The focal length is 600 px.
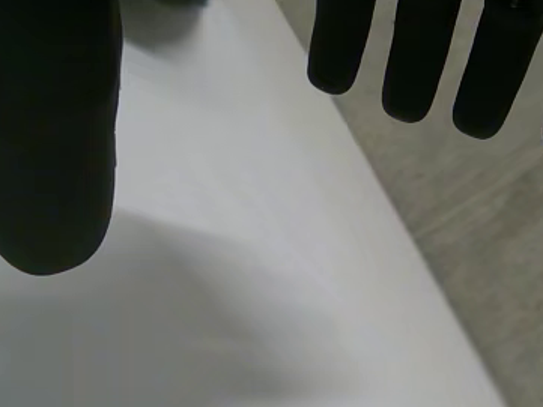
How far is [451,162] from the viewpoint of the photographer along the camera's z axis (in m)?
0.536

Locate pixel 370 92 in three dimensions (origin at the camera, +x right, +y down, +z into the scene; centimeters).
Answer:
(10.2, -11.3, 60.5)

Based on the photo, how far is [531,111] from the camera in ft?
1.643

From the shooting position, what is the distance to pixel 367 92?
607mm

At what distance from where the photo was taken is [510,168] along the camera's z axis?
501 millimetres

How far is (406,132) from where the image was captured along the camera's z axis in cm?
57.1

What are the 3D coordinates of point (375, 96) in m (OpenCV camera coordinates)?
(0.106, -0.108, 0.601)

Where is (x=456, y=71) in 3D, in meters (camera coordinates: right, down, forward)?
(0.175, -0.125, 0.550)

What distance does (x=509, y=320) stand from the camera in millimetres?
472

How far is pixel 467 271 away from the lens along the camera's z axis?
0.503 metres

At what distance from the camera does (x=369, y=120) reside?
599 mm

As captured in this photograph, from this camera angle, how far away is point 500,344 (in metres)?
0.471
